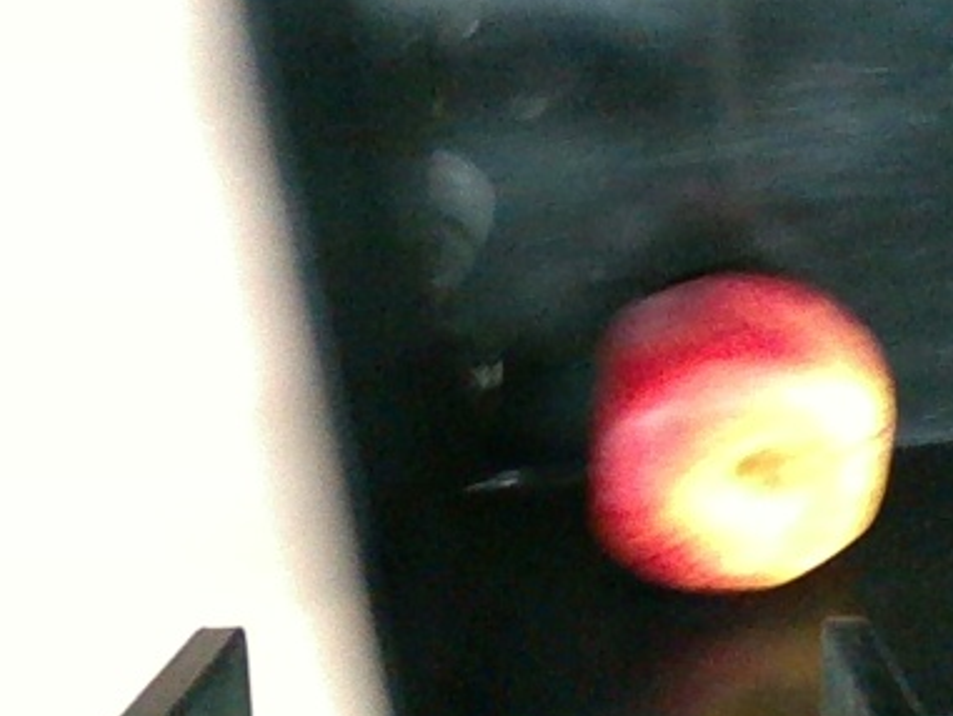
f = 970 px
| the apple relative offset (hand frame) | right by 1.7 in; up by 0.9 in; forward by 2.1 in |
